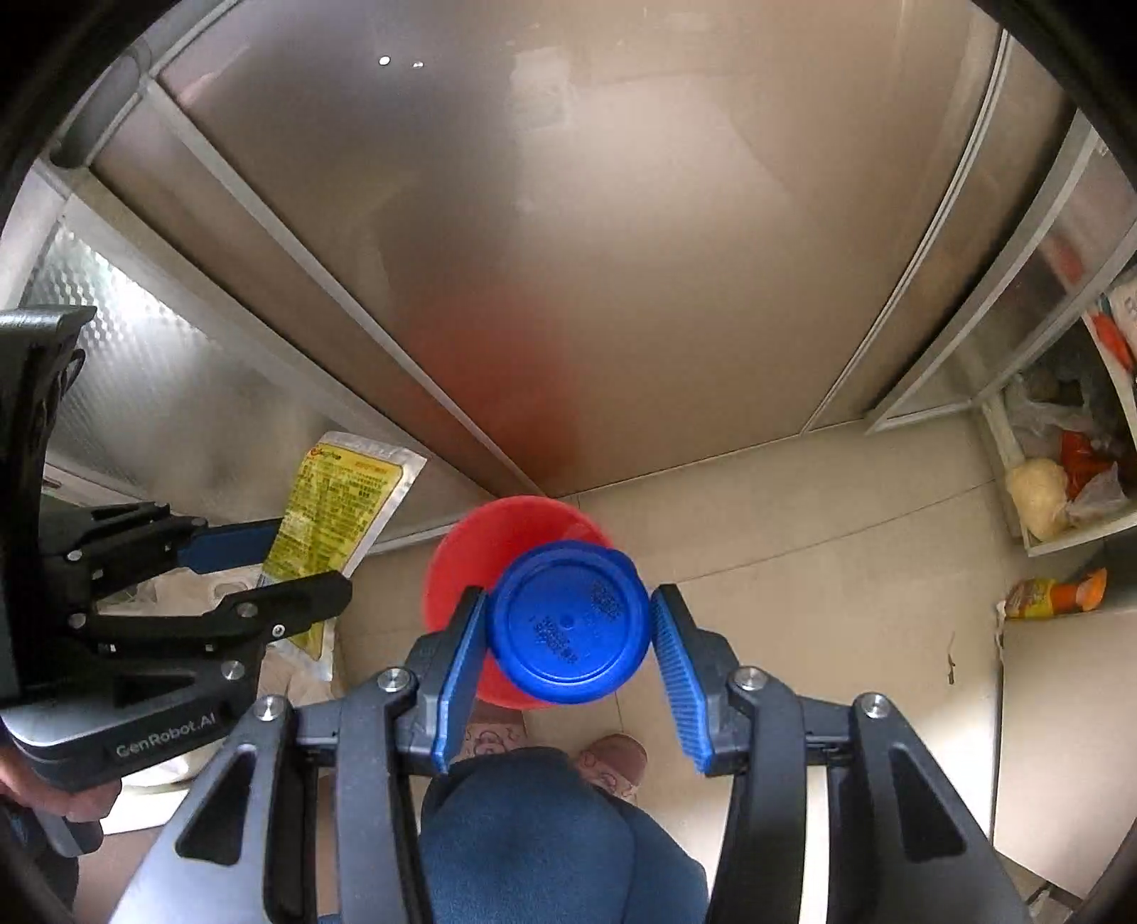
### If depth keying removed only the more distant of the blue plastic lid and the brown slipper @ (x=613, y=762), would the brown slipper stay in the picture?
No

### A rangefinder aimed at the blue plastic lid accidentally measured the brown slipper instead. Is the resulting reading for the blue plastic lid too high or too low?
Too high

